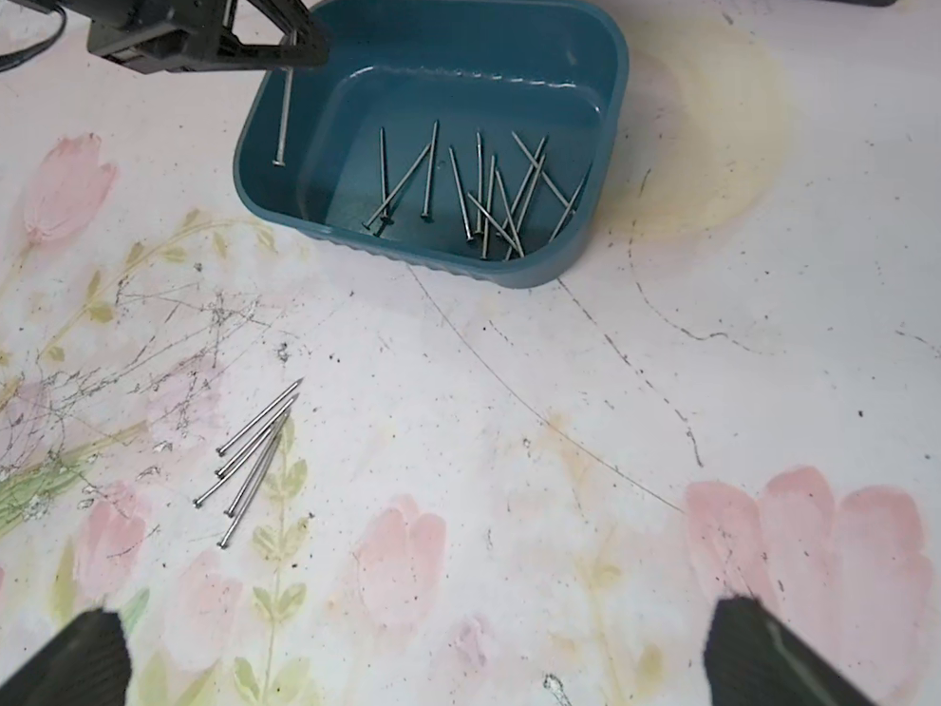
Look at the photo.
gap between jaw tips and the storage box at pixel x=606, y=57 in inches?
Close to 13.8 in.
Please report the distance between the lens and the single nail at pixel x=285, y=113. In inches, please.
About 18.2 in from the camera.
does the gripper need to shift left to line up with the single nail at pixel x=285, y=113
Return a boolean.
True
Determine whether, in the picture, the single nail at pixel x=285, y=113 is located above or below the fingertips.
The single nail at pixel x=285, y=113 appears above the fingertips in the picture.
